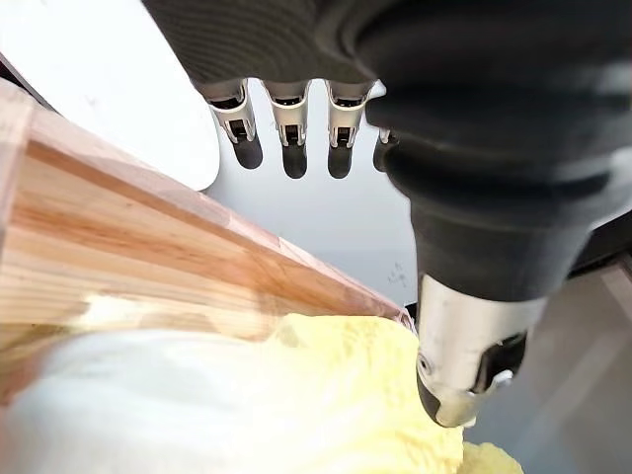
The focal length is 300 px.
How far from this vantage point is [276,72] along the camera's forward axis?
0.078 meters

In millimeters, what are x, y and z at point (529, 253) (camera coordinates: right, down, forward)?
(41, 1, 60)

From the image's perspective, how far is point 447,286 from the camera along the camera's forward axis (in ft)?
0.236

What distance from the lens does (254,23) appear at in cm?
6.3

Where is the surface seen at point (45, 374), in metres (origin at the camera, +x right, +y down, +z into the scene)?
(-0.076, 0.035, 0.081)

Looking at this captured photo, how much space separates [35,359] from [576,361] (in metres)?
0.264

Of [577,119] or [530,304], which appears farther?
[530,304]

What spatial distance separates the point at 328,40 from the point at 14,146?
9.4 cm

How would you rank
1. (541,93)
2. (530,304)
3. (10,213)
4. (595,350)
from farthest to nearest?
(595,350) → (10,213) → (530,304) → (541,93)

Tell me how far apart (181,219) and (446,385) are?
0.396ft

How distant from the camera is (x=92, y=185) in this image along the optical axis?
0.107 m

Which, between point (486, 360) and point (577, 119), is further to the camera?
point (486, 360)

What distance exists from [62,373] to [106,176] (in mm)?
64

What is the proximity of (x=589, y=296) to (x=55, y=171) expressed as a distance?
0.889 feet

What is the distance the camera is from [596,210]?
0.057 m

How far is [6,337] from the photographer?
87 mm

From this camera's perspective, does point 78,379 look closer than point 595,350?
Yes

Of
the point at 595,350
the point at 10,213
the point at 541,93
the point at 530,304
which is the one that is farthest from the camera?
the point at 595,350

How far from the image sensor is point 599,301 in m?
0.178

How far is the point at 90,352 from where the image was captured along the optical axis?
0.091m

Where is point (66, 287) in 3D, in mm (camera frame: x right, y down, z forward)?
(-89, 14, 103)

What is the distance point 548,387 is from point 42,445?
25.3 cm

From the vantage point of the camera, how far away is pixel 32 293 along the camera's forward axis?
0.092 meters
